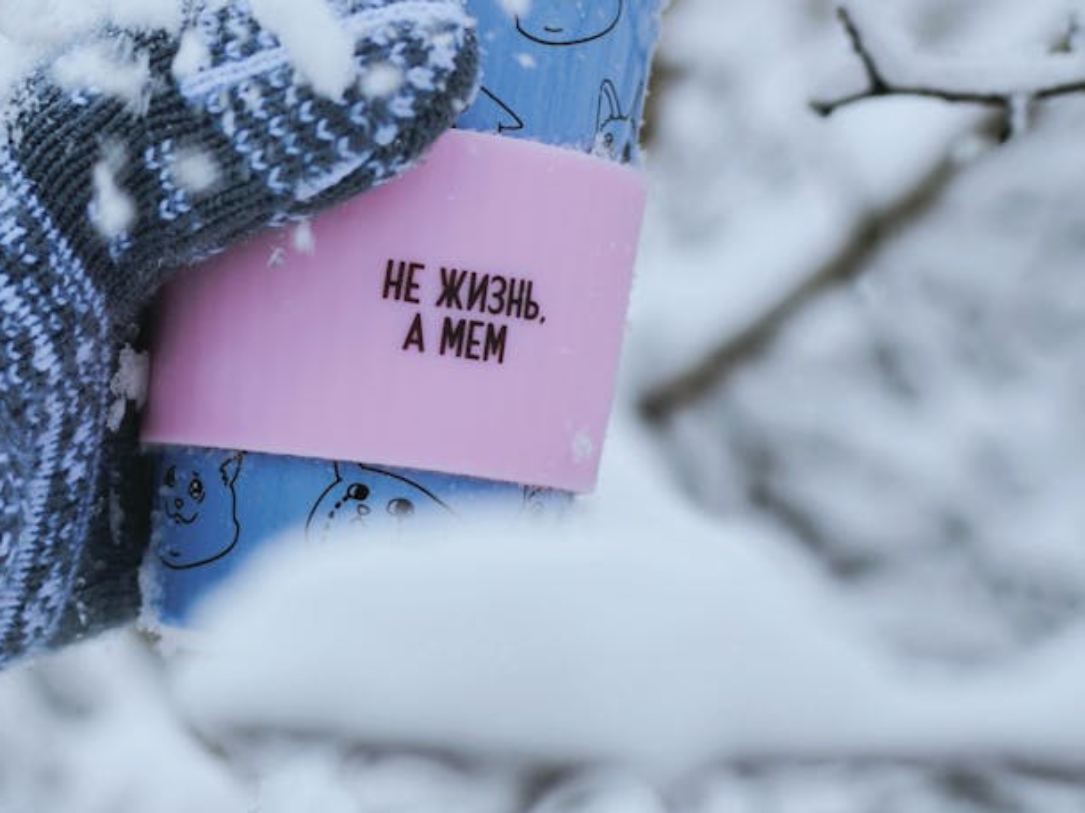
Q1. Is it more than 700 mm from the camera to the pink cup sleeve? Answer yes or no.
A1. no

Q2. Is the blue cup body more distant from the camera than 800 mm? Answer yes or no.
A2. no

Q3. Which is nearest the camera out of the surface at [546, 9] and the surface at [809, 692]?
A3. The surface at [809, 692] sits closer.

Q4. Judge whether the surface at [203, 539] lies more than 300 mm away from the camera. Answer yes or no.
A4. yes

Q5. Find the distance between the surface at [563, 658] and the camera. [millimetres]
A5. Maybe 331 mm.

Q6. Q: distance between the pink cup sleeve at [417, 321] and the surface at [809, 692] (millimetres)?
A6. roughly 205 mm

